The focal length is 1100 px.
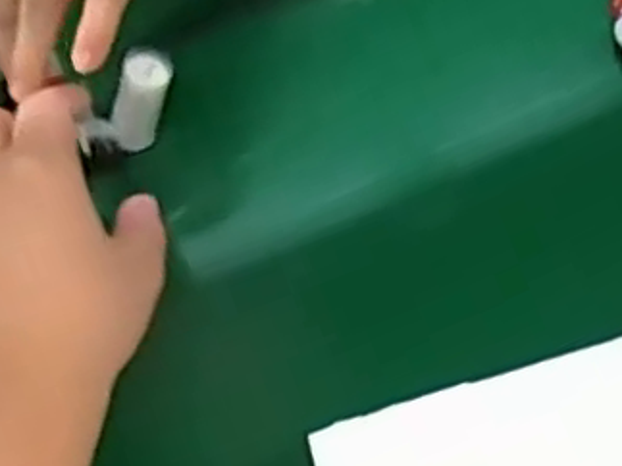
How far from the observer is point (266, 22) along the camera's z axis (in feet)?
1.974

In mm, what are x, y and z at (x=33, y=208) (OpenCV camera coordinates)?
(-101, -8, 431)

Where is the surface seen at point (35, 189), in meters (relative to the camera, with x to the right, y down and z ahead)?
(-0.101, -0.015, 0.437)

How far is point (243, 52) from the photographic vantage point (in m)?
0.602

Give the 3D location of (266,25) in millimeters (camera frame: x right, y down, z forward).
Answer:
(-22, -109, 602)

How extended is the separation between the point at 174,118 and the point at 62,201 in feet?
0.536

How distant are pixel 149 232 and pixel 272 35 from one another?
164 millimetres

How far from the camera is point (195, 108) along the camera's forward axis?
0.598 metres

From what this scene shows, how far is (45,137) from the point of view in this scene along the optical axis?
0.458 meters

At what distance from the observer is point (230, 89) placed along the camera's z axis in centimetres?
60.3

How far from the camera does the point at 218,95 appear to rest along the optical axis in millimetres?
602

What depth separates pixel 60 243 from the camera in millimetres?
432

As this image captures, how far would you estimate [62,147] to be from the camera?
45.9 cm

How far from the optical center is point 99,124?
52.9 centimetres
